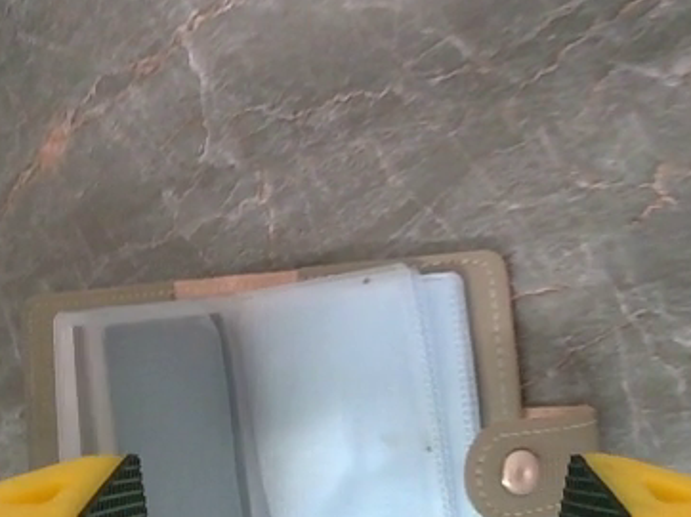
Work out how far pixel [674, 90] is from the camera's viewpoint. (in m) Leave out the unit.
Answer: 0.179
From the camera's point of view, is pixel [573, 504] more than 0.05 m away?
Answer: Yes.
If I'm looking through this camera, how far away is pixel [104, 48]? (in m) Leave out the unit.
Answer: 0.246
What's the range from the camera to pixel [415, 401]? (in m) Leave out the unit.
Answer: 0.193
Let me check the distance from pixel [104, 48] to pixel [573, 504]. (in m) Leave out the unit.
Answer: 0.214
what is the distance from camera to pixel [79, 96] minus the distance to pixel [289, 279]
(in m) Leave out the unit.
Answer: 0.035
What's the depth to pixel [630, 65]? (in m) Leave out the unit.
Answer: 0.183
